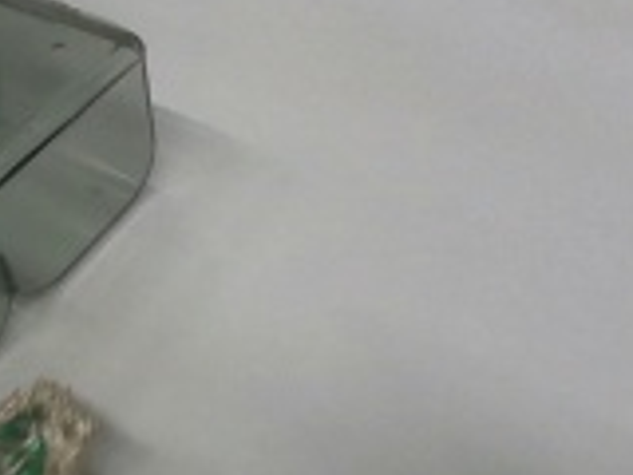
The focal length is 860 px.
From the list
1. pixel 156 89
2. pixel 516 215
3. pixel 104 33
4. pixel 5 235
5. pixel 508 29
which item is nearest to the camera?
pixel 5 235

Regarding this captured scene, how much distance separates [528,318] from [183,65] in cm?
13.7

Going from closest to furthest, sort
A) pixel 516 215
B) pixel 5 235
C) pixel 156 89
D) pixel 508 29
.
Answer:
pixel 5 235, pixel 516 215, pixel 156 89, pixel 508 29

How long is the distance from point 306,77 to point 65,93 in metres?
0.098

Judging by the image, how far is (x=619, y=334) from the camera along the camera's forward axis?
0.711 ft

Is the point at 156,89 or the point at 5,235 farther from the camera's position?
the point at 156,89

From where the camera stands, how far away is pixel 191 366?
20.7cm

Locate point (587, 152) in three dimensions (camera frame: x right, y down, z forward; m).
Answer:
(0.076, -0.025, 0.257)

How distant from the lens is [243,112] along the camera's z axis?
267 mm

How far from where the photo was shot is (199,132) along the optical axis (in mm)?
260

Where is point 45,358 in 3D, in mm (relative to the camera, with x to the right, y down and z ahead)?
(-67, 30, 207)

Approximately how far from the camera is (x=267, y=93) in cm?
27.2

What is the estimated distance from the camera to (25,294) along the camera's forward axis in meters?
0.212

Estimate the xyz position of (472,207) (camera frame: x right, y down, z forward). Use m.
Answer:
(0.041, -0.008, 0.242)

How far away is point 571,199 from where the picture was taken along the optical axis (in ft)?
0.803

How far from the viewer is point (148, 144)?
234mm

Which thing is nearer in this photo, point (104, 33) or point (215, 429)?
point (215, 429)

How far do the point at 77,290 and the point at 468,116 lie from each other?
12.8 cm

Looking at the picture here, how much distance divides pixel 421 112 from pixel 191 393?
11.6 cm

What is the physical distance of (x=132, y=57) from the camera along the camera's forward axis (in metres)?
0.210

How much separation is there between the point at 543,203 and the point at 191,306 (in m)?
0.100

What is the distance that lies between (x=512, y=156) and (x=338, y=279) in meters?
0.067

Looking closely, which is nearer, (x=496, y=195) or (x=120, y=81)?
(x=120, y=81)
